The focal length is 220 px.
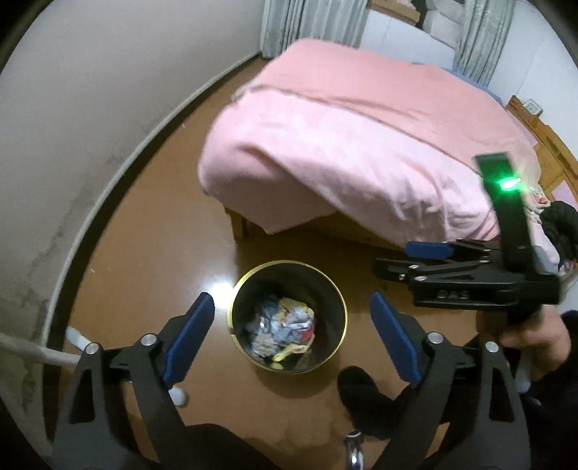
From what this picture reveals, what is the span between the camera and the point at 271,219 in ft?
1.533

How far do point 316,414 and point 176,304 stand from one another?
537 mm

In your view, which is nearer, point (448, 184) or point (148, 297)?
point (448, 184)

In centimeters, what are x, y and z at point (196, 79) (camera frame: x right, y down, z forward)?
(-58.4, -97.1, 105.4)

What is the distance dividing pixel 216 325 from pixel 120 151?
0.790 metres

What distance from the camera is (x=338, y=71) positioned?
0.780m

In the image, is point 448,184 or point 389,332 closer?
point 389,332

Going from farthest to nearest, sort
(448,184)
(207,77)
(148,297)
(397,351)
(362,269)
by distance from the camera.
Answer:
(207,77) > (362,269) > (148,297) > (448,184) > (397,351)

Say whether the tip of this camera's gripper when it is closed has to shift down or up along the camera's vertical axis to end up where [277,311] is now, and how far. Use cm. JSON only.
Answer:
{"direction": "down", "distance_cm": 17.0}

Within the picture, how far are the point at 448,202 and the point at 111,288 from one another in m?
1.022

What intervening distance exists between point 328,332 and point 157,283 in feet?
1.788

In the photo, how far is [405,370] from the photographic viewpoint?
0.070 m

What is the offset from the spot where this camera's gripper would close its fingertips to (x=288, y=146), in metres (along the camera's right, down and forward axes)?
(-0.001, -0.186, 0.233)

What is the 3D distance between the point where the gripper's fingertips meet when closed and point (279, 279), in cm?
40.7

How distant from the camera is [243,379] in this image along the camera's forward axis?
518mm

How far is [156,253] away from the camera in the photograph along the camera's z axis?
26.49 inches

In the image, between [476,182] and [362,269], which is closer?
[476,182]

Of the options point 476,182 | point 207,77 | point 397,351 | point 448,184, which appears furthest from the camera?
point 207,77

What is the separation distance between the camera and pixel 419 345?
0.073m

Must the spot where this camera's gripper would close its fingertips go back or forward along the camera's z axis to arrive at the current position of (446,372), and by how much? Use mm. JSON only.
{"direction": "back", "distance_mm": 77}

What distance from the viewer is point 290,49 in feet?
3.052

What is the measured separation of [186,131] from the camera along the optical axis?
1051 mm

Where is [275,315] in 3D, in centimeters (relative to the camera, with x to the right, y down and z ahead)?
(-3.8, 21.3, 55.9)

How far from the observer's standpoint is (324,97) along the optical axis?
580mm

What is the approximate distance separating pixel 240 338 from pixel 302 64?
1039 mm

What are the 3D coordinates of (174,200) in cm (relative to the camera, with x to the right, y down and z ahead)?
(-45.9, -13.8, 79.8)

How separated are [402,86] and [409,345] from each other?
4.083 ft
